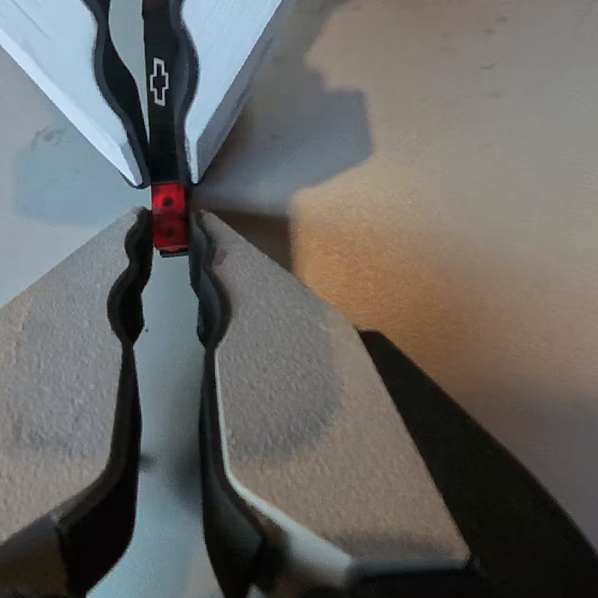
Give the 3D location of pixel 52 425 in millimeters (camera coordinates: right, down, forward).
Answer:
(-32, 17, 75)

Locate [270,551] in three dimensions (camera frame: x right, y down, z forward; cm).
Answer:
(-0.4, 2.9, 7.1)

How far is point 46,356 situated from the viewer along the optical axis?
0.277ft

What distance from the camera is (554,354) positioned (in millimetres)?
147

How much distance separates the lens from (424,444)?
82 millimetres

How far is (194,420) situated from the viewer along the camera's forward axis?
0.469 feet

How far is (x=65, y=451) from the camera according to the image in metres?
0.072

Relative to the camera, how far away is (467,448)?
0.273 feet

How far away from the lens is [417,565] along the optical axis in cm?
6.9

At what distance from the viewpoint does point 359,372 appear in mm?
92

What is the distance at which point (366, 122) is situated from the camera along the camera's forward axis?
15.8cm

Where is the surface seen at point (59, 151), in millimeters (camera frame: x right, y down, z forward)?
(-67, -41, 156)
